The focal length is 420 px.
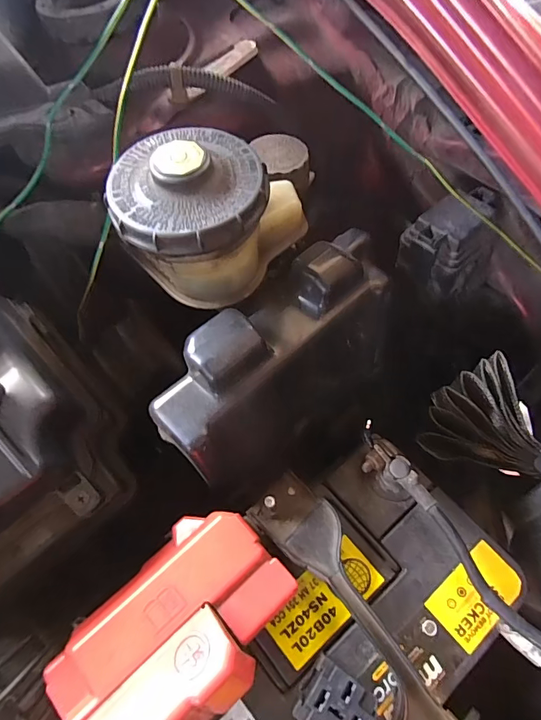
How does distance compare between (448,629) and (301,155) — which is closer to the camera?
(448,629)

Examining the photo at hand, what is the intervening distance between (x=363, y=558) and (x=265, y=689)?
0.081 meters

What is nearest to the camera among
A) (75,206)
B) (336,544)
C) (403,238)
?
(336,544)

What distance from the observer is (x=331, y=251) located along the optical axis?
220mm

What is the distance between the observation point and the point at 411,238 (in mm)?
319

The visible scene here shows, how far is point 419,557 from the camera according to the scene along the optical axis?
22.5 centimetres

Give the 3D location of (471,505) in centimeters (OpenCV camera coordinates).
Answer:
(16.1, 11.6, 31.6)

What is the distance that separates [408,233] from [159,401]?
228 mm

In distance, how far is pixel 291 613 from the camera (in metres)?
0.216

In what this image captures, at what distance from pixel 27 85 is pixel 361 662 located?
1.248ft

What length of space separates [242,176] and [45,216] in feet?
0.401

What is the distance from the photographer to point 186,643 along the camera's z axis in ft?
0.598

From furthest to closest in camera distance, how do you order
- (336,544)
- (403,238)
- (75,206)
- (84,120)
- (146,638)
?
(403,238)
(84,120)
(75,206)
(336,544)
(146,638)

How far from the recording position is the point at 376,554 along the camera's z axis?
0.228m

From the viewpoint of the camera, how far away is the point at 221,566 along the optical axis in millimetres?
201

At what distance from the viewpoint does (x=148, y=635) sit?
0.189 meters

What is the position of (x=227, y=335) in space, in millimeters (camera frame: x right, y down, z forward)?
(-18, -11, 198)

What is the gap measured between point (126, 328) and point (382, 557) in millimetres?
207

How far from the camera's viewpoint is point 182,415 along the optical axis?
0.653 feet

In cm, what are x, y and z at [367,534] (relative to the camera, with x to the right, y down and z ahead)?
(5.8, 10.1, 23.3)

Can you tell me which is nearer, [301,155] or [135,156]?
[135,156]

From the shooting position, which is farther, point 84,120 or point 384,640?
point 84,120

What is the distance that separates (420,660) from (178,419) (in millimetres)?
172
